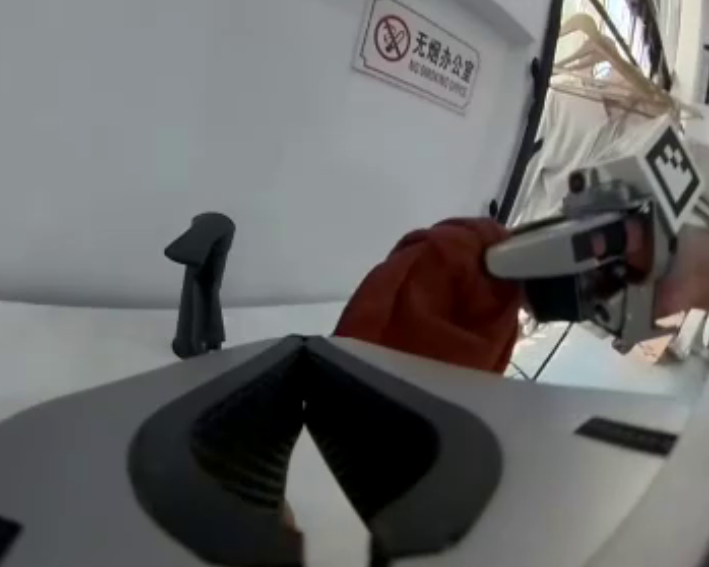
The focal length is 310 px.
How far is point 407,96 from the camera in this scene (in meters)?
0.406

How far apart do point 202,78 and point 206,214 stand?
157 millimetres

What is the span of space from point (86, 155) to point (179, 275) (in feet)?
0.641

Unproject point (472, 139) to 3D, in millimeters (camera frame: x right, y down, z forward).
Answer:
(231, -255, 527)

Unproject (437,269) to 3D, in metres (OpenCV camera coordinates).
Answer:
(0.056, -0.008, 0.211)

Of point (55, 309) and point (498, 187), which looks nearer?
point (55, 309)

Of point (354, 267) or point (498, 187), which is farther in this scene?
point (498, 187)

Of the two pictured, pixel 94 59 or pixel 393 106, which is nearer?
pixel 94 59

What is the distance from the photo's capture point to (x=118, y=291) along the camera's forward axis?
339 millimetres

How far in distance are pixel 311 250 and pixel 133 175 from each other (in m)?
0.276

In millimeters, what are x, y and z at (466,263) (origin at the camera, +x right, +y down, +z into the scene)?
(76, -12, 213)

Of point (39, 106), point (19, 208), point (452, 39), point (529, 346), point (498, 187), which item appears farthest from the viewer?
point (529, 346)

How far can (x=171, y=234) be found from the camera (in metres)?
0.336

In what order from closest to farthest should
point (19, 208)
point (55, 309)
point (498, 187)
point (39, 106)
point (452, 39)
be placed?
point (39, 106)
point (19, 208)
point (55, 309)
point (452, 39)
point (498, 187)

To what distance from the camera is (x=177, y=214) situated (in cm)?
32.6

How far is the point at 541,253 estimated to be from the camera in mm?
200

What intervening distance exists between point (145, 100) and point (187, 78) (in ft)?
0.177

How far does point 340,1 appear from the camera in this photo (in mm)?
276

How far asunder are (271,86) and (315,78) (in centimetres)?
6.2

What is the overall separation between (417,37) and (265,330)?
1.590ft

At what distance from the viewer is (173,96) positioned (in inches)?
9.71

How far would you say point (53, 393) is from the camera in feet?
0.744

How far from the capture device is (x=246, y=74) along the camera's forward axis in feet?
0.901
